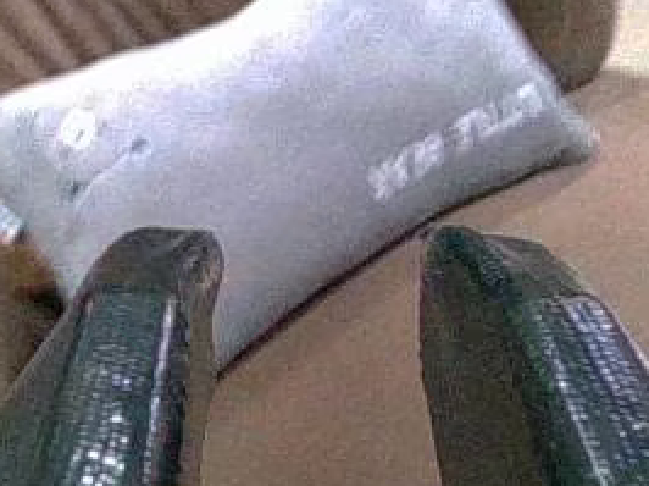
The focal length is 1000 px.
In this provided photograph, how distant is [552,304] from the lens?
0.08 meters

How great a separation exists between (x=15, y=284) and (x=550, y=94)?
0.41 m

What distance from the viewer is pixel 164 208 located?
634 millimetres

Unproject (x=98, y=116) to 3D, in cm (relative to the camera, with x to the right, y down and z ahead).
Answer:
(-15.2, -8.4, 65.5)

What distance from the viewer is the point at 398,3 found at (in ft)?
2.31

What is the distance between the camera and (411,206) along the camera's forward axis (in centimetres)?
69.6

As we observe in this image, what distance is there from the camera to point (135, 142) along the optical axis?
25.36 inches

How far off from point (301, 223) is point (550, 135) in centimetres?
20.1

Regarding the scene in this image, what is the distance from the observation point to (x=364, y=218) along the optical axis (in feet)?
2.23

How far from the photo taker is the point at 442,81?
69.6 centimetres

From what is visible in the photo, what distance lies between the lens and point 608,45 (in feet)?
2.84

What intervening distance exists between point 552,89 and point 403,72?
0.381ft

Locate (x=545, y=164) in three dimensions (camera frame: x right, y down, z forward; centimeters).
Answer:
(16.0, -5.7, 74.7)

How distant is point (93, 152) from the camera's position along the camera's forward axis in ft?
2.11

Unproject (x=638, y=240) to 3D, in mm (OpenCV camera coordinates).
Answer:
(205, -2, 682)
